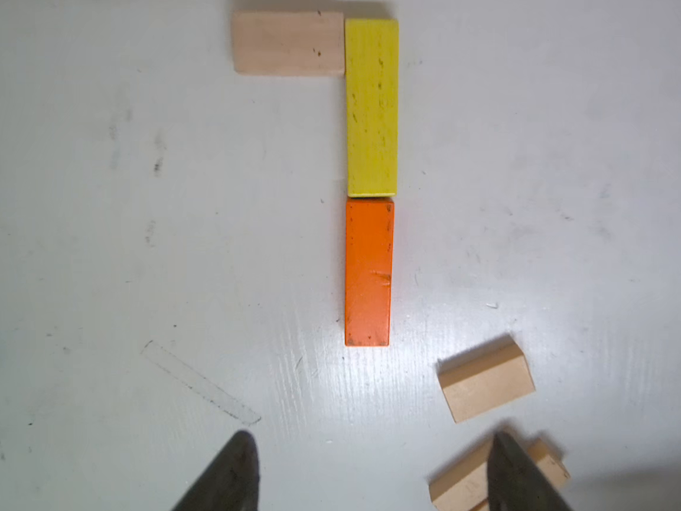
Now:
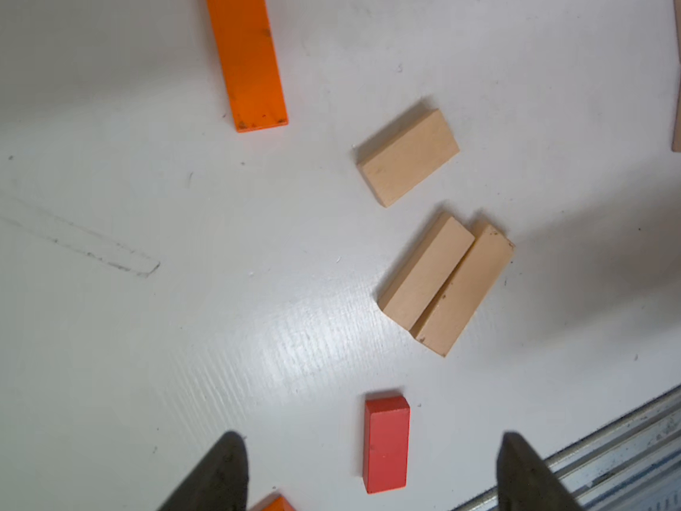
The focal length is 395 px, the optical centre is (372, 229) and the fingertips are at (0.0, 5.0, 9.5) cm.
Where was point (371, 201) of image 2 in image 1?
[445, 410]
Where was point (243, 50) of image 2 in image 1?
[365, 287]
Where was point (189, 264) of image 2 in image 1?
[283, 424]
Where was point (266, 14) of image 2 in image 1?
[390, 264]
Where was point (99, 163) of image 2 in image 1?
[234, 340]
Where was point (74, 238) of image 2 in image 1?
[204, 388]
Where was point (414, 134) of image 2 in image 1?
[496, 371]
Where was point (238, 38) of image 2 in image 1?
[364, 277]
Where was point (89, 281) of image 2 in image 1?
[206, 420]
